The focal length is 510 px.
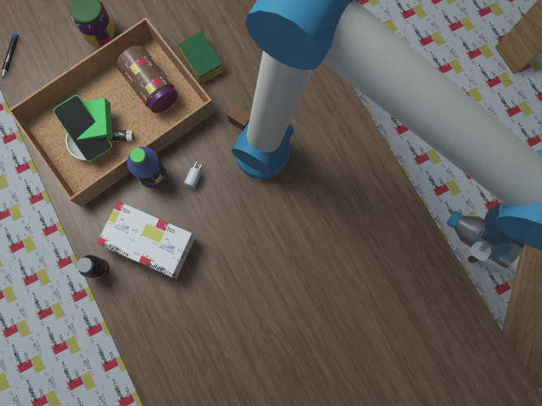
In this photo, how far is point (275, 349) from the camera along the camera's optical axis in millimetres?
1099

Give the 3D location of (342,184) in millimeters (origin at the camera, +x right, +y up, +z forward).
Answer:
(163, 42, 1179)

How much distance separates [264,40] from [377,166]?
66.9cm

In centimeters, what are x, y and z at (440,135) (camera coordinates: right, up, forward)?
(20.2, 8.0, 61.8)

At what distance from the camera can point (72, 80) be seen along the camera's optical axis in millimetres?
1174

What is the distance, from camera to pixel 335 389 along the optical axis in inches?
42.78

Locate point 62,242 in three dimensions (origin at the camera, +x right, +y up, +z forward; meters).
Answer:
(-0.859, -0.165, 2.050)

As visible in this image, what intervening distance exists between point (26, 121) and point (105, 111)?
22.2 centimetres

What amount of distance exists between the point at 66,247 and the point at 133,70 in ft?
3.805

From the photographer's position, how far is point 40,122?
118.4 centimetres

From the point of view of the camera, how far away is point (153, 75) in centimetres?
113.3

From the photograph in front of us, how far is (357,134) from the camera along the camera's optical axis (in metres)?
1.205

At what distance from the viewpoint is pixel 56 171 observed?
1.137 metres

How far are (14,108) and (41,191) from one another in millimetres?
1064

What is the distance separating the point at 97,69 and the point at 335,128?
588 millimetres

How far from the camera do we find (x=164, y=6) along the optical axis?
4.130ft

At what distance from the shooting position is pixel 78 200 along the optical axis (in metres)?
1.110
